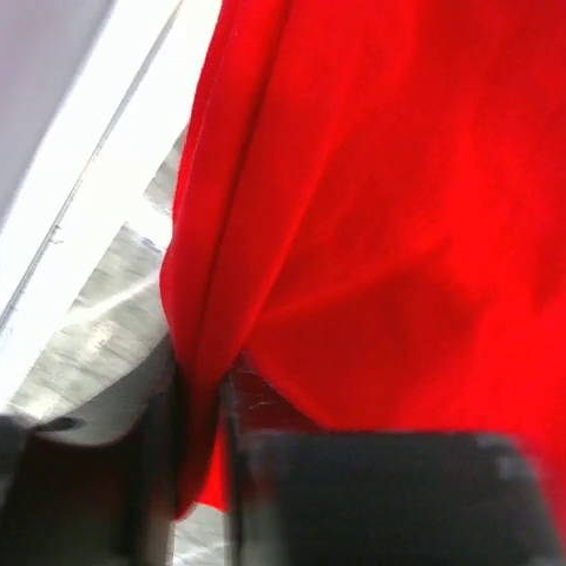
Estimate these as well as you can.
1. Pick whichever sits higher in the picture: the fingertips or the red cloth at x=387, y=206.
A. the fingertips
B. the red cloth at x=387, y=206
B. the red cloth at x=387, y=206
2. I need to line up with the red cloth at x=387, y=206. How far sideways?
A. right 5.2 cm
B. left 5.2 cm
A. right 5.2 cm
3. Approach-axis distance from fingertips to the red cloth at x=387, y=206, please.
1.8 cm
